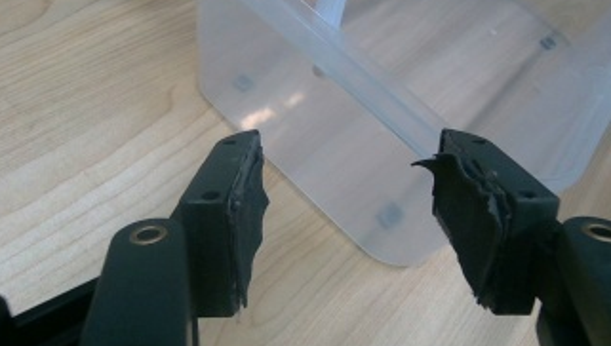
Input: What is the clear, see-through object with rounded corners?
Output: A plastic container
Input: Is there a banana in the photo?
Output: No
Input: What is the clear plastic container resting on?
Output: The clear plastic container is on a light wood-grain surface.
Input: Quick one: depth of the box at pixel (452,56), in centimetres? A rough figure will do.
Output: ~32 centimeters.
